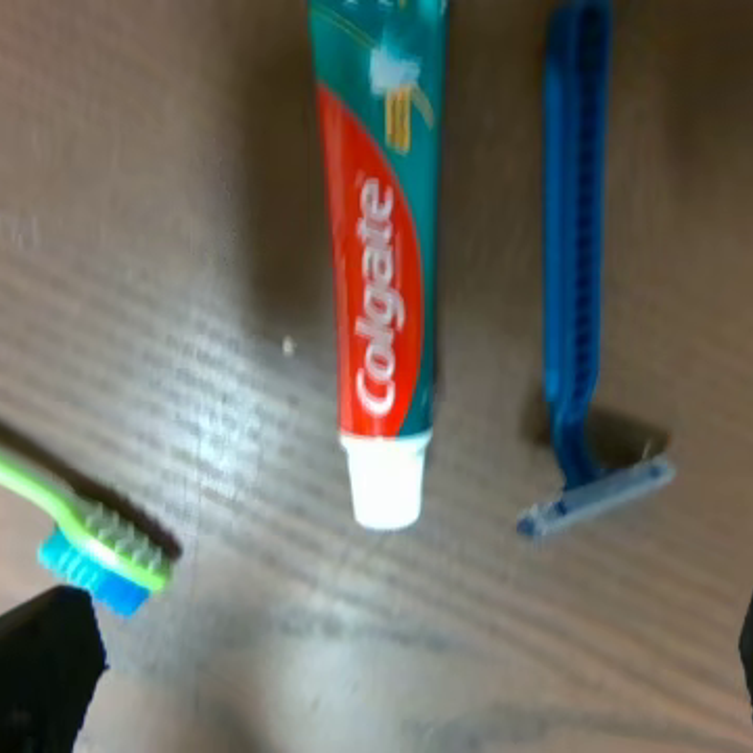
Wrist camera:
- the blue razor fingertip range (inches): 3
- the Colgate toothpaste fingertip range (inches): 4
